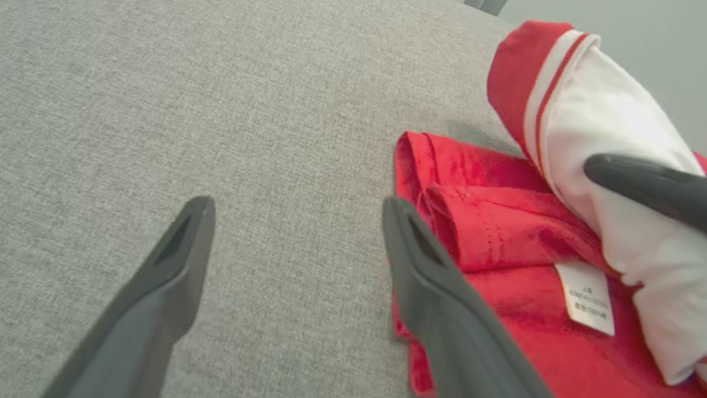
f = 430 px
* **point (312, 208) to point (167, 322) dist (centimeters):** 11.5
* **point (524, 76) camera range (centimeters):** 20.3
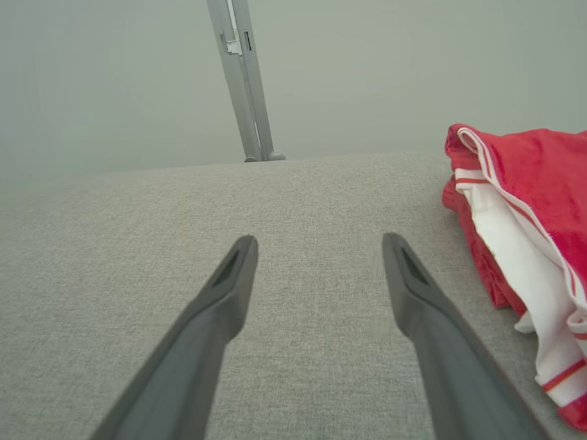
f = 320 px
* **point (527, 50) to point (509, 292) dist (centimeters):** 66.4
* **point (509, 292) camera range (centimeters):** 18.4
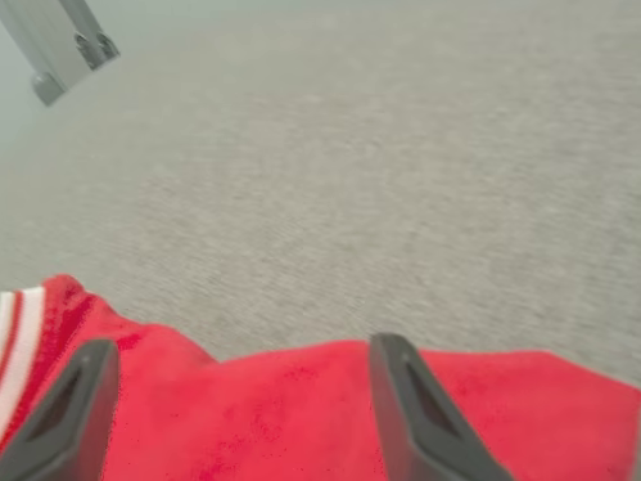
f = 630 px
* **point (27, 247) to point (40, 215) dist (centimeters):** 3.1
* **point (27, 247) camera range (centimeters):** 35.2
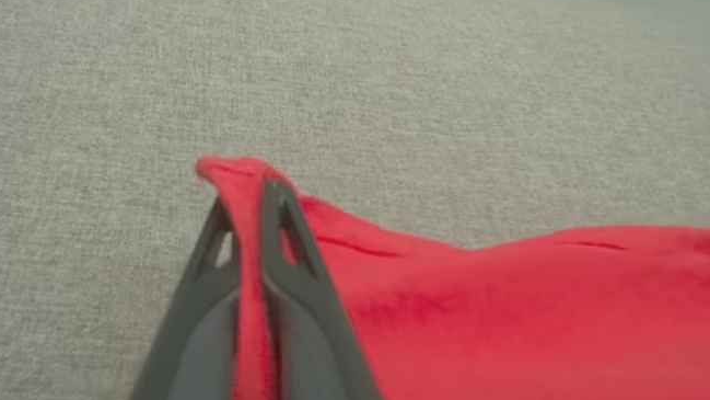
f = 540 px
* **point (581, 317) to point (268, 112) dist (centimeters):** 11.4
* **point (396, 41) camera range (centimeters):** 23.8
